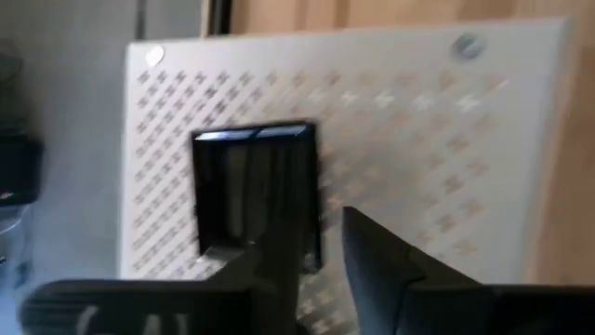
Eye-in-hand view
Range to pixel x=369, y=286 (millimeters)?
77 millimeters

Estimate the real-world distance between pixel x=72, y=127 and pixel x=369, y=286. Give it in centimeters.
240.9 centimeters

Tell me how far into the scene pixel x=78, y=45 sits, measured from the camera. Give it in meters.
1.868 meters

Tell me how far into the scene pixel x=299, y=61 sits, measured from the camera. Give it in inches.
5.6 inches

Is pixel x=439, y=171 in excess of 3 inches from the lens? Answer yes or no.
yes

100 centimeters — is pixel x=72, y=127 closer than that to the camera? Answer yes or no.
no

